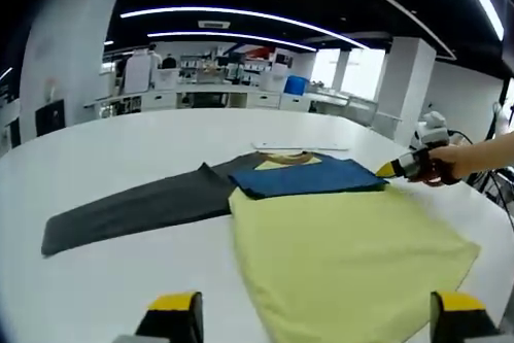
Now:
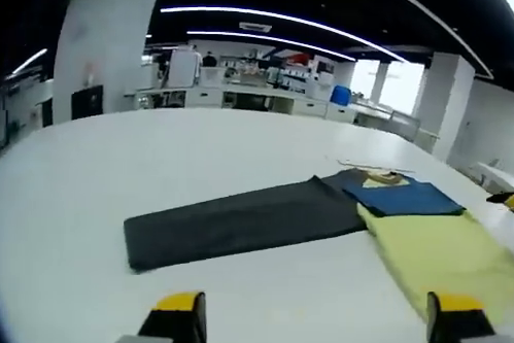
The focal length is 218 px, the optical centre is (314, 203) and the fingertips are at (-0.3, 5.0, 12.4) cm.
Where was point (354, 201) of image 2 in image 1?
[235, 185]
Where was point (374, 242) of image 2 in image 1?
[234, 226]
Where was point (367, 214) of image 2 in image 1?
[238, 197]
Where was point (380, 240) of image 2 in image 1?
[236, 224]
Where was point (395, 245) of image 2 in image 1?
[253, 229]
